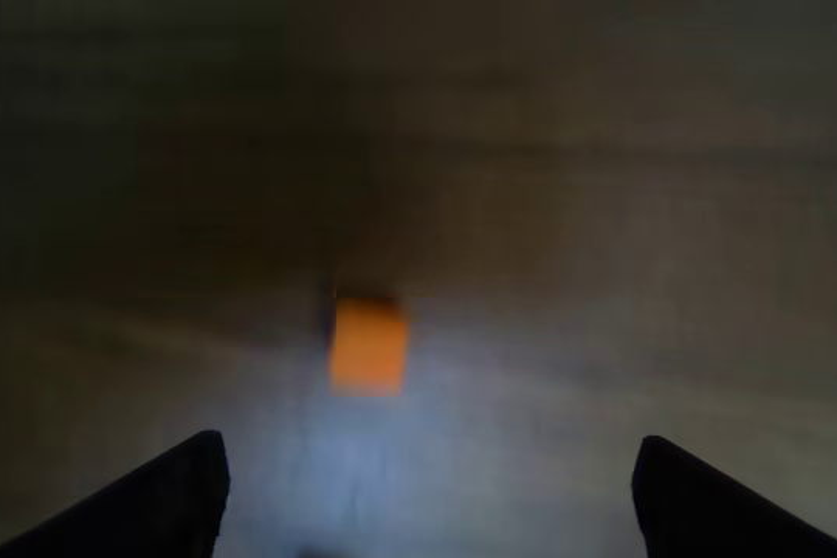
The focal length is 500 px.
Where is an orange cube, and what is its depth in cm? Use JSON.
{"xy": [366, 344], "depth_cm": 17.8}
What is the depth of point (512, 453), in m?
0.213
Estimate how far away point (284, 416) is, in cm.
20.2
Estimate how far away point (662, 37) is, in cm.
21.4
